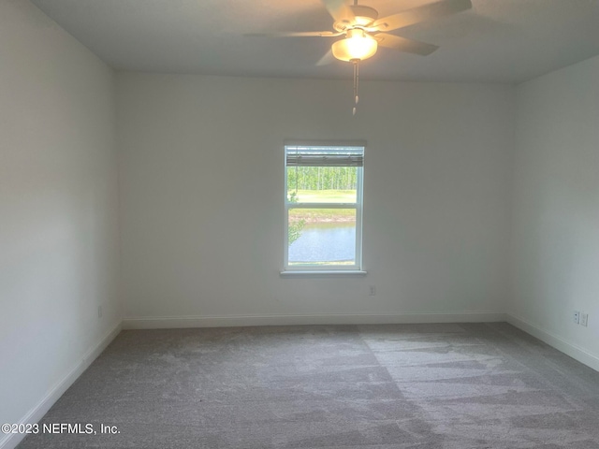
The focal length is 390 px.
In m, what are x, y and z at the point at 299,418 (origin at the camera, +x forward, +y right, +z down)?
(2.42, 0.00, 1.20)

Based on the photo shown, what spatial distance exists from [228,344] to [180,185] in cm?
160

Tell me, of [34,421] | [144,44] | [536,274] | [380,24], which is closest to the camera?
[380,24]

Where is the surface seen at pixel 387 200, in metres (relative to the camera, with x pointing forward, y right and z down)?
(4.05, 0.92, -0.25)

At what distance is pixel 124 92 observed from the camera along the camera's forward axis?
3732mm

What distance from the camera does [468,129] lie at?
13.3 ft

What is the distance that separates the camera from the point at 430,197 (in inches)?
160

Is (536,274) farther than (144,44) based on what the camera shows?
Yes

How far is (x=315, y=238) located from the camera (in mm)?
4152

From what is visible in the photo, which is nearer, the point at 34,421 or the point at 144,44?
the point at 34,421

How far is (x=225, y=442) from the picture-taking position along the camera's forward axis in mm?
2189

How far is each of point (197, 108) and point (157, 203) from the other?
39.8 inches

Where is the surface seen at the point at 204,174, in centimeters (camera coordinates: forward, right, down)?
(387, -94, -50)

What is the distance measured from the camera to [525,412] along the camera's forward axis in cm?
249

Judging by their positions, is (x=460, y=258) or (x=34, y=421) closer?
(x=34, y=421)

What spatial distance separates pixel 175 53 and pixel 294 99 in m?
1.21

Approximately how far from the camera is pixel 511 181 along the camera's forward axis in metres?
4.14

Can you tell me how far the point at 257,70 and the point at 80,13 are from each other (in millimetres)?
1527

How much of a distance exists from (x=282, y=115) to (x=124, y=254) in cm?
209

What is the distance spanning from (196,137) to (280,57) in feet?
3.85

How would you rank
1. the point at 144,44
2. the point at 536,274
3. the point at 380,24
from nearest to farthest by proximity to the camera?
the point at 380,24 → the point at 144,44 → the point at 536,274

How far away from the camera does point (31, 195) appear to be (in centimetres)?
231

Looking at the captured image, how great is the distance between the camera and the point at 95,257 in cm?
329
